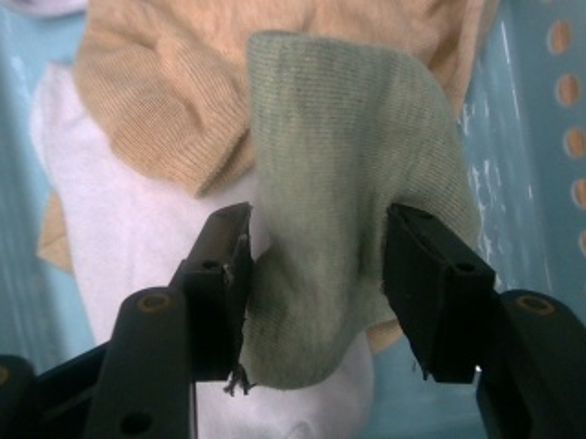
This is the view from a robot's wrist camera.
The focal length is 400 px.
Would you say the white sock seen at [119, 255] lies more than 20 cm from where the camera is?
=> nope
Would you say the tan sock seen at [167, 101] lies more than 5.8 cm from where the camera is?
=> yep
Would you say the spot at [209, 150] lies more than 5 cm from where the camera is?
=> yep
Would you say the spot at [414, 150] lies more than 16 cm from where the camera is?
=> nope
Would you say the spot at [44, 46] lies more than 20 cm from where the camera is?
=> nope
Would you say the spot at [54, 231] lies more than 20 cm from where the camera is?
=> nope
